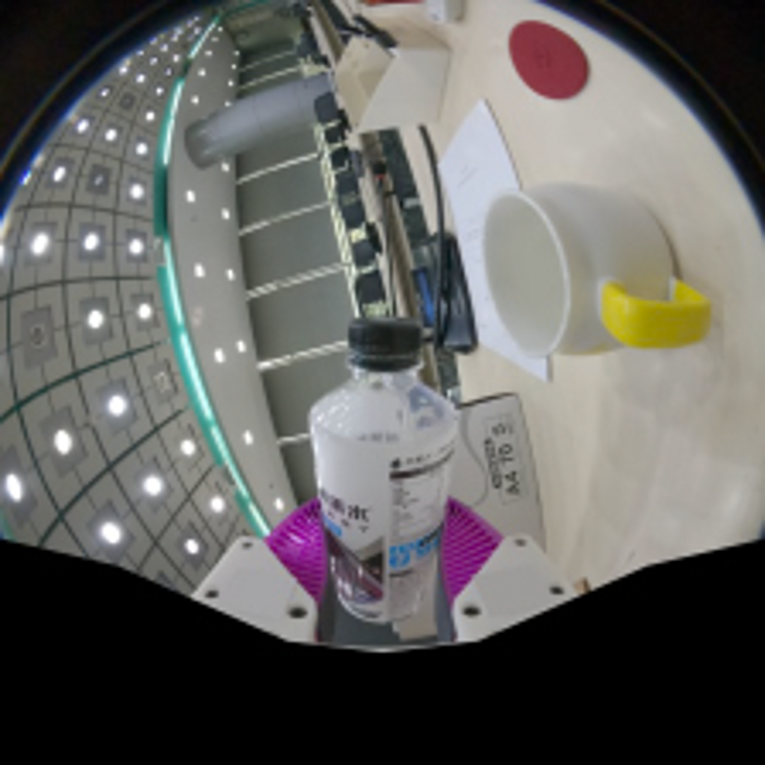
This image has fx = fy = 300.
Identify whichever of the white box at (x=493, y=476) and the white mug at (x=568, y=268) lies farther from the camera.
the white box

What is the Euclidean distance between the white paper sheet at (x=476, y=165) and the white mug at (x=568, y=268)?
My estimate is 27.0 centimetres.

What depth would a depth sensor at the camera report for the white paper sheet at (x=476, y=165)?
Roughly 25.9 centimetres from the viewpoint.

